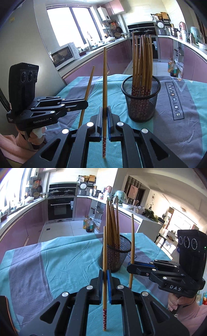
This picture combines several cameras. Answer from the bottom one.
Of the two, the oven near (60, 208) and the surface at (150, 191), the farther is the surface at (150, 191).
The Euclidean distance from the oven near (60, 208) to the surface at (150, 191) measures 4.21 m.
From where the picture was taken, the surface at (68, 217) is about 1.92 m away.
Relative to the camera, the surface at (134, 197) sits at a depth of 2.78 m.
